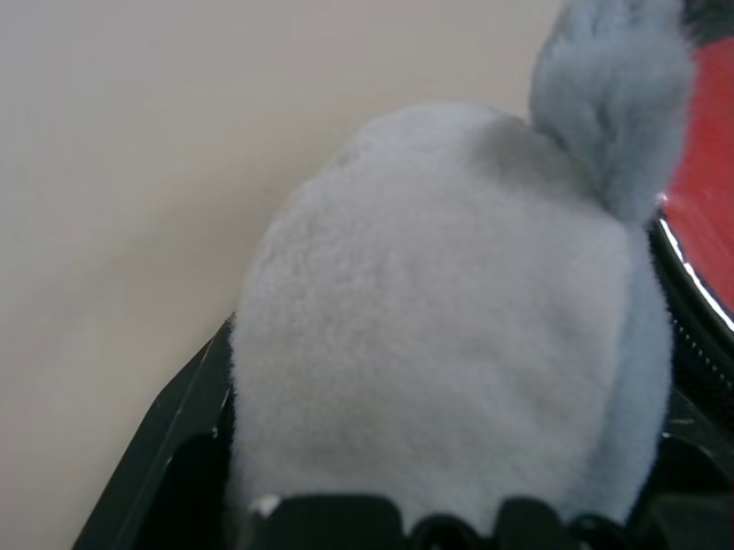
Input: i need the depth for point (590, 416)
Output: 5.8 cm
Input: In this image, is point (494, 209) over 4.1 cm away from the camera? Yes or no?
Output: yes
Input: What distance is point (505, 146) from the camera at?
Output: 6.8 cm
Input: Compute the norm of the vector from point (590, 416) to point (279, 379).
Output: 4.2 cm
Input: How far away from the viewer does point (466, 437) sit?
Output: 5.6 cm
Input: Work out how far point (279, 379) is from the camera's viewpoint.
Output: 6.3 cm
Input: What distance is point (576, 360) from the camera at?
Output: 5.8 cm
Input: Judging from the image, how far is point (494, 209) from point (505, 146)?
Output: 1.2 cm
